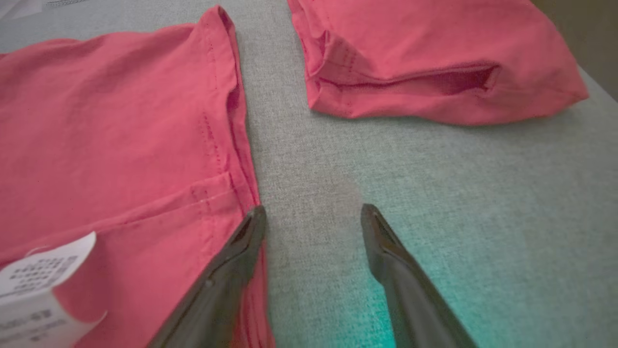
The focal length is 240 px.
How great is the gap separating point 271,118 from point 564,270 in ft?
0.489

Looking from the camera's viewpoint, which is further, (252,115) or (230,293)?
(252,115)

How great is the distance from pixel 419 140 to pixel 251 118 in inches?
3.50

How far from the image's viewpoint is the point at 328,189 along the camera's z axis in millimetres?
109

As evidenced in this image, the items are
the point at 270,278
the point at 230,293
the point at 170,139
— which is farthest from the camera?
the point at 170,139

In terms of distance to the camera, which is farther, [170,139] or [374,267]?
[170,139]

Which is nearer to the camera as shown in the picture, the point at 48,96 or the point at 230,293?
the point at 230,293

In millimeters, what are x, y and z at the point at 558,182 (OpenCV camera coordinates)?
(123, -5, 112)

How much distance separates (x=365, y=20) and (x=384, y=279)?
13.3 cm

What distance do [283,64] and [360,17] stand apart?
52 mm

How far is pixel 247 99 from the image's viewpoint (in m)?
0.135

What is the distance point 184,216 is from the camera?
0.328 ft

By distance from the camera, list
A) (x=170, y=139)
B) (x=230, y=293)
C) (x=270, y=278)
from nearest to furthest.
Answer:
(x=230, y=293) → (x=270, y=278) → (x=170, y=139)

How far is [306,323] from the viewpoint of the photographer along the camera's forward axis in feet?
0.283

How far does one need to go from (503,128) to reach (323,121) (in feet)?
0.324

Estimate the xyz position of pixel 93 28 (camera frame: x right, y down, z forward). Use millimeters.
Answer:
(-174, -132, 180)

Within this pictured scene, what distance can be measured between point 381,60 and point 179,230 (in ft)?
0.419

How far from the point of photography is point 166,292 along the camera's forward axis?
3.47 inches

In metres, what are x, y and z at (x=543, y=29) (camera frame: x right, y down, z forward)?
(0.130, -0.091, 0.123)

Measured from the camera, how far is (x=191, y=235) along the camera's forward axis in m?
0.097

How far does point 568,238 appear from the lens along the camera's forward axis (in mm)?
99

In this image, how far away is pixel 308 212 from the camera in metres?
0.105

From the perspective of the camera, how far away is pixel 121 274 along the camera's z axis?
0.297 feet
